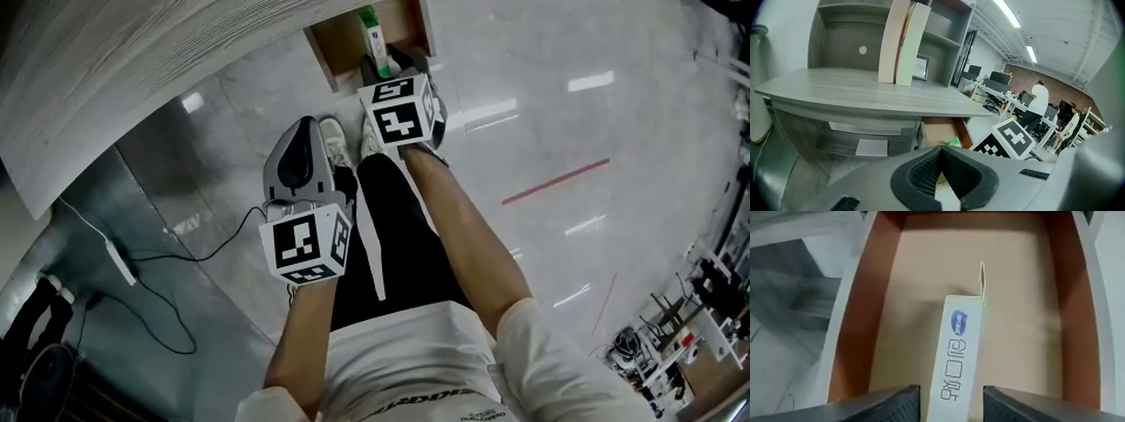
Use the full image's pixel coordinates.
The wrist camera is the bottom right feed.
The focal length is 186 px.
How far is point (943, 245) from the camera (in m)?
0.202
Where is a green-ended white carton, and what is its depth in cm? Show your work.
Pixel: (959, 346)
Edge pixels: (932, 370), (975, 377)
Apparent size = sqrt((975 - 932)^2 + (377 - 370)^2) = 44 px
Actual size: about 2.5 cm
Depth = focal length * actual size / apparent size = 186 * 2.5 / 44 = 10.6 cm
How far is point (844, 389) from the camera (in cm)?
12.6
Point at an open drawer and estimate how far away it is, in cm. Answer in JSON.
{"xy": [853, 321], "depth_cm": 14.0}
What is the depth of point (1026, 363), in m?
0.148
